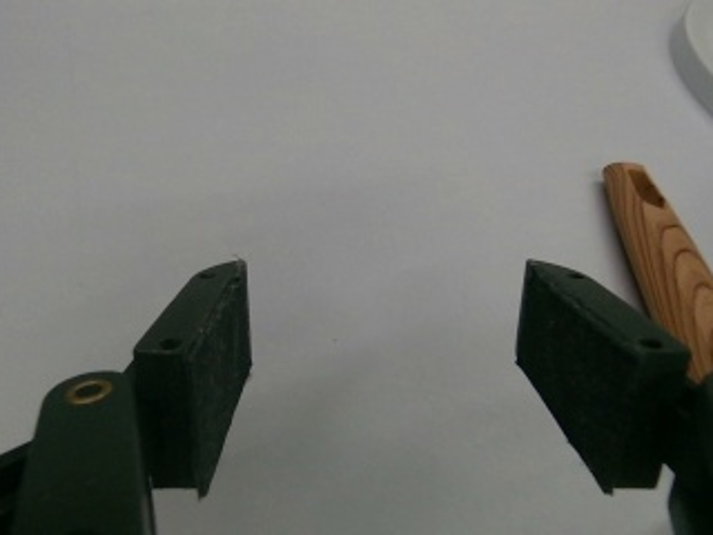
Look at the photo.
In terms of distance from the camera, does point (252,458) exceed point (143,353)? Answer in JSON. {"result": true}
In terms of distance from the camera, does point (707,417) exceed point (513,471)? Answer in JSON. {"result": false}
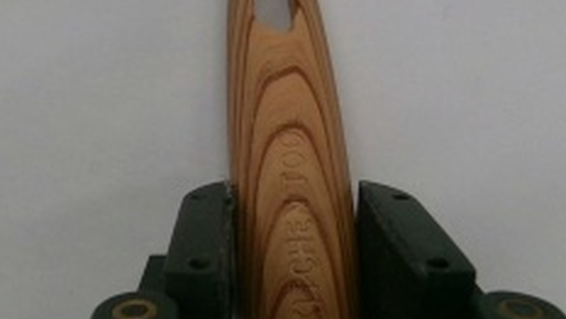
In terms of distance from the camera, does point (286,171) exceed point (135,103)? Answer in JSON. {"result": false}
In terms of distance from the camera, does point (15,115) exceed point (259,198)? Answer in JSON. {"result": true}
